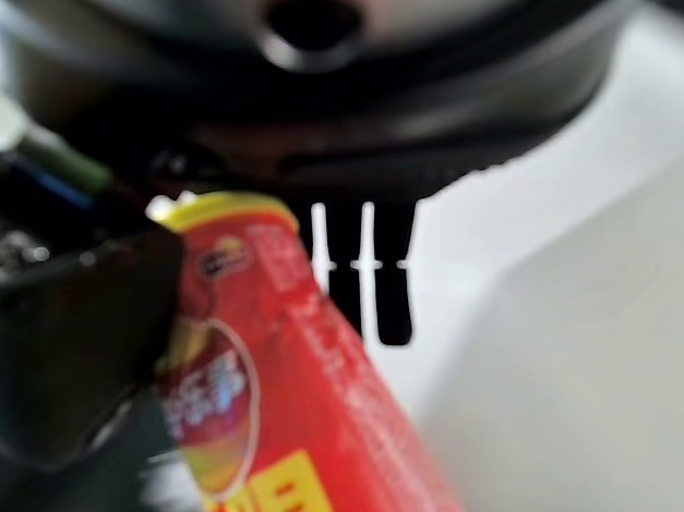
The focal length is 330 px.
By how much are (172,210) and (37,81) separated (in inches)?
1.09

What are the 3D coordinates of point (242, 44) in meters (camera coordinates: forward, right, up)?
(0.056, -0.017, 0.035)

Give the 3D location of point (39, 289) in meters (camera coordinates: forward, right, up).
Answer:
(0.055, -0.051, -0.006)

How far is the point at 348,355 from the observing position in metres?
0.065

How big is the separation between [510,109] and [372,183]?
0.032 meters

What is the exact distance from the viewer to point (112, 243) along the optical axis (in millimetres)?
65

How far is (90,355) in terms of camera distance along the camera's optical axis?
64mm

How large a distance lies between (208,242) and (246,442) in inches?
1.48

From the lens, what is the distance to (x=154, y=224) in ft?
0.200

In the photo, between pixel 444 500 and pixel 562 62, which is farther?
pixel 444 500

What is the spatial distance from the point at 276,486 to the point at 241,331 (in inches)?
1.30

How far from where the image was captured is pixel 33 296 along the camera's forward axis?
0.055 metres

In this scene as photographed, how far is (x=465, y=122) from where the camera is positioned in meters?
0.069

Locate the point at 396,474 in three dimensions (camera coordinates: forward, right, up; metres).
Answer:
(0.062, 0.010, -0.042)

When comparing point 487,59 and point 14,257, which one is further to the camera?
point 14,257

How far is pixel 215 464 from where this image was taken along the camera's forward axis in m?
0.060

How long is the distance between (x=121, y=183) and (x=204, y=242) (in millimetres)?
16

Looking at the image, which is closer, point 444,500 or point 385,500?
point 385,500

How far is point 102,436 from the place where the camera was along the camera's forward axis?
7.2 centimetres

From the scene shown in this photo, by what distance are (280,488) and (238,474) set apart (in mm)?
10

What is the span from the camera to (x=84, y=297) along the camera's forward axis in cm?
6.1
